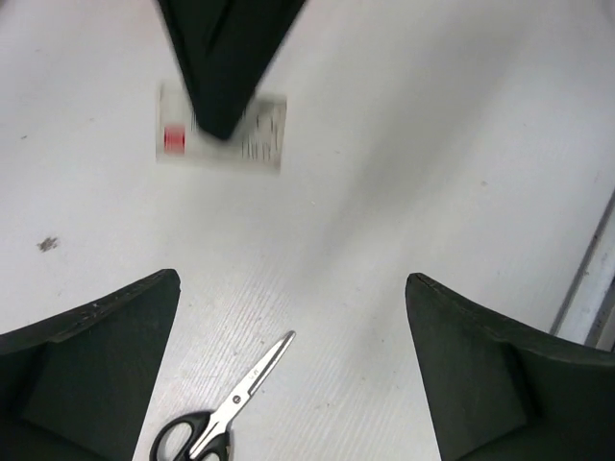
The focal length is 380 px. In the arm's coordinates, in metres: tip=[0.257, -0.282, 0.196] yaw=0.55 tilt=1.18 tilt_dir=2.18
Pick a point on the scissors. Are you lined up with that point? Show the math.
Scissors: pixel (209, 437)
Spot straight below the gripper: (327, 316)
Gap right in the image: about -0.097 m
Gap up in the image: about -0.098 m
Image right, in the arm's axes = (cos(yaw), sin(yaw)) = (cos(0.55), sin(0.55)) = (0.853, 0.523)
Image up, in the arm's axes = (-sin(yaw), cos(yaw)) = (-0.523, 0.853)
Move = gap right * image right + gap up * image up = -0.097 * (0.853, 0.523) + (-0.098) * (-0.523, 0.853) = (-0.031, -0.134) m
New position = tip + move = (0.257, -0.282) + (-0.031, -0.134) = (0.226, -0.416) m
Distance to move = sqrt((-0.031)^2 + (-0.134)^2) = 0.138 m
Lined up (within 0.02 m)? 0.138 >= 0.02, so no
